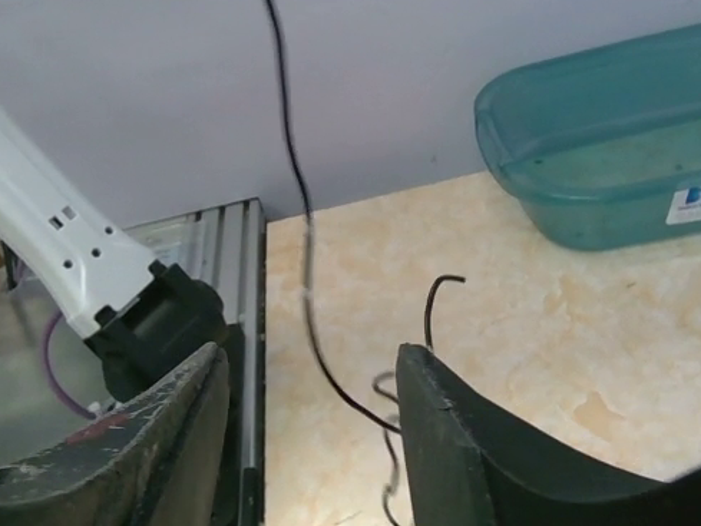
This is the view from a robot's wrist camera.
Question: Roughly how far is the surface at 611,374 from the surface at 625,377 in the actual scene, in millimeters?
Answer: 10

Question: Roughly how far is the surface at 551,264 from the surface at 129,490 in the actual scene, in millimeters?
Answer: 523

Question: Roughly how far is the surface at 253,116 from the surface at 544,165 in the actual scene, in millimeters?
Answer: 321

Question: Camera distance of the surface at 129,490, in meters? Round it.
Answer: 0.08

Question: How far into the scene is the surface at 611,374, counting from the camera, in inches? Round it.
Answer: 18

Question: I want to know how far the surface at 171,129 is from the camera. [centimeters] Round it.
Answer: 68

